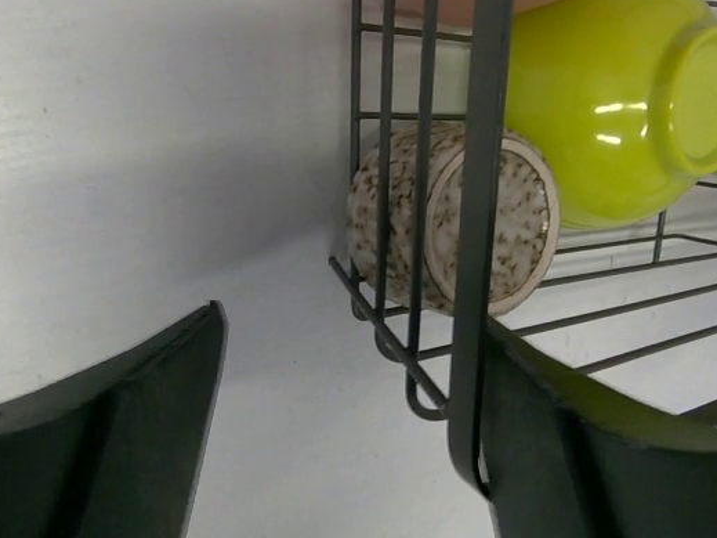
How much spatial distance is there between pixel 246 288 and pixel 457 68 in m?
0.127

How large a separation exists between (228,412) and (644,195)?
18.3 centimetres

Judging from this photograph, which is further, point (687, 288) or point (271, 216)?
point (687, 288)

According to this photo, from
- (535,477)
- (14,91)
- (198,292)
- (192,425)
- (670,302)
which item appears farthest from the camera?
(670,302)

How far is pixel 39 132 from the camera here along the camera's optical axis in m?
0.166

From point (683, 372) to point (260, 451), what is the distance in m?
0.313

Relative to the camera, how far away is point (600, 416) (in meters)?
0.075

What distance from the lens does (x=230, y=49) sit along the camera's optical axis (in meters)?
0.186

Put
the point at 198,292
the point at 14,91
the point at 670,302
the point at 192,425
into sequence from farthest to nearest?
the point at 670,302
the point at 198,292
the point at 14,91
the point at 192,425

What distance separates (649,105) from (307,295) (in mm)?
147

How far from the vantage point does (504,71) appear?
101mm

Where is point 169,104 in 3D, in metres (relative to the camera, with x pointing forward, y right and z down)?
(0.182, -0.064, -0.056)

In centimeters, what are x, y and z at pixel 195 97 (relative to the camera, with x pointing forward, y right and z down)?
(18.5, -5.6, -5.9)

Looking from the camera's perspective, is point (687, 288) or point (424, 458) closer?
point (424, 458)

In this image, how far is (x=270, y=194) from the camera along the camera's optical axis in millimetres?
206

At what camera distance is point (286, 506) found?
0.805ft

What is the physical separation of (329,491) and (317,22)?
20.4 cm

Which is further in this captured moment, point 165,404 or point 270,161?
point 270,161

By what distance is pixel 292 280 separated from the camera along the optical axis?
0.220 metres

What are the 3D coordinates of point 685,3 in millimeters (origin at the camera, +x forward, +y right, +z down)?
(188, 118, -95)

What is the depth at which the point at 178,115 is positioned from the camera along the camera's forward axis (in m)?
0.184

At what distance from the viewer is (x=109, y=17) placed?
167mm
